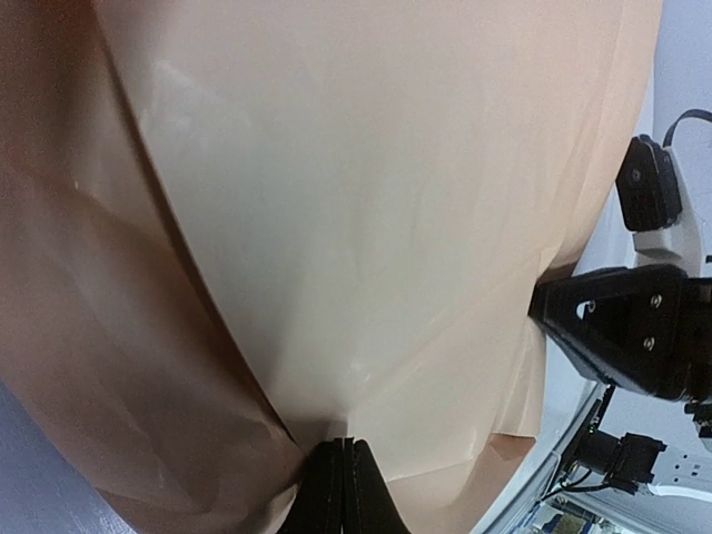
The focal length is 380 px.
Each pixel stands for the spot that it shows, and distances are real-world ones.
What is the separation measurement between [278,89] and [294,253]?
0.039 metres

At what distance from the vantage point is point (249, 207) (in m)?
0.081

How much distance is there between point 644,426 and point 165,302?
80.4 cm

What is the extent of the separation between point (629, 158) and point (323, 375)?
0.686ft

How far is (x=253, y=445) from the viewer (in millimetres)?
92

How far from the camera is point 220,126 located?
72 millimetres

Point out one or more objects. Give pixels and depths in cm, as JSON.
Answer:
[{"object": "paper", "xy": [356, 199], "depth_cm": 9.9}]

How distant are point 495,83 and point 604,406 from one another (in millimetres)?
617

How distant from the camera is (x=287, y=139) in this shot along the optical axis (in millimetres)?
82

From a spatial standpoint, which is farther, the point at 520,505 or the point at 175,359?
the point at 520,505

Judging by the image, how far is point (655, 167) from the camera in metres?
0.158

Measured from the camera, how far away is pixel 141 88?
0.198 feet

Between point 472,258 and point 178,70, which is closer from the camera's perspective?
point 178,70

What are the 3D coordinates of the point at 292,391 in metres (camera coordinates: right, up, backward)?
(-0.015, -0.036, -0.100)

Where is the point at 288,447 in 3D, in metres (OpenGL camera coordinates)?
(-0.017, -0.054, -0.099)

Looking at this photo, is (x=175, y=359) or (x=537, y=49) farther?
(x=537, y=49)

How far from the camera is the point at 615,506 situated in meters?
0.551

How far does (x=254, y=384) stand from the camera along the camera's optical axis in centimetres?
9.2
